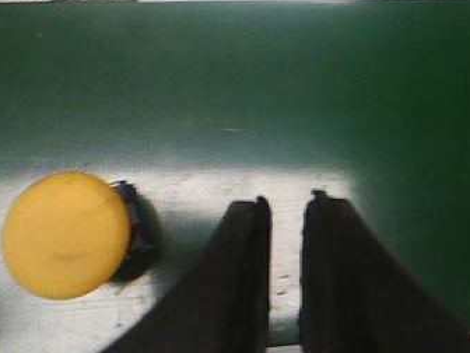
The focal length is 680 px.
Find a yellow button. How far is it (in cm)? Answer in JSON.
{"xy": [66, 233], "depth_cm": 22.5}
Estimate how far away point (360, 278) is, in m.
0.088
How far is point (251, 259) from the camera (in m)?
0.099
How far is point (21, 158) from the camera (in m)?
0.281
